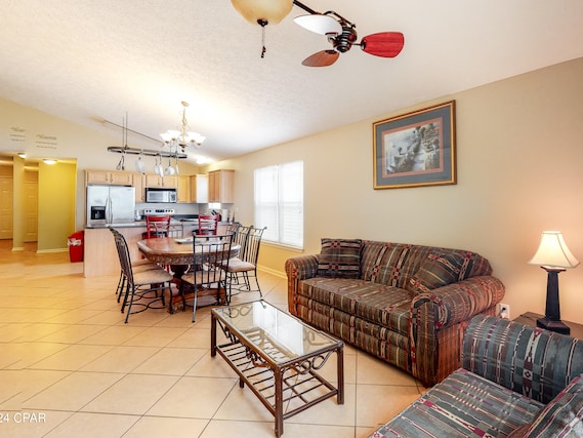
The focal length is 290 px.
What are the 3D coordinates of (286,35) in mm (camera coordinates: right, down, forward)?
(-40, -1585, 2531)

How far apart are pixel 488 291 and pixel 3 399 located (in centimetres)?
347

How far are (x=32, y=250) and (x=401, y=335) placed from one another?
9612 mm

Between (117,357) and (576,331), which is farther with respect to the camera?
(117,357)

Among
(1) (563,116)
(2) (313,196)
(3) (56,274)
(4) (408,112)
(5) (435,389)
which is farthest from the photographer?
(3) (56,274)

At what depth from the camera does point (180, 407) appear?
188 centimetres

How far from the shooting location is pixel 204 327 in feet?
10.2

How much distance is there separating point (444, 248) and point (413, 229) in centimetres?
45

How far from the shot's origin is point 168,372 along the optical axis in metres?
2.27

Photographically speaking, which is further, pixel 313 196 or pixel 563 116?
pixel 313 196

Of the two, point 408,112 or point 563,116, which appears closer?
point 563,116

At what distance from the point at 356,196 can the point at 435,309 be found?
6.90 ft

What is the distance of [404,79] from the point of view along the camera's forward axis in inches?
107

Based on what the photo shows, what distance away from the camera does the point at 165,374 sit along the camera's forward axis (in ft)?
7.36

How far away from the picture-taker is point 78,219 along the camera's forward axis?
23.3ft

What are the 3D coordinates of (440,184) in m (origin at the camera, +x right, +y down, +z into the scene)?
(1.49, -0.35, 2.89)

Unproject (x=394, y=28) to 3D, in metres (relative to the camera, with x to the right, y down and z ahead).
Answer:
(0.78, -1.43, 2.17)

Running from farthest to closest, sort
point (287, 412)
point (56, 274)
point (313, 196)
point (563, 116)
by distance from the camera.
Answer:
point (56, 274)
point (313, 196)
point (563, 116)
point (287, 412)

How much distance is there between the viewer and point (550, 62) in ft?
7.10

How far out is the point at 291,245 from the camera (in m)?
4.99

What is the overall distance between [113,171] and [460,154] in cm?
736

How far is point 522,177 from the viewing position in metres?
2.38

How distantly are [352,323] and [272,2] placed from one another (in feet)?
7.64
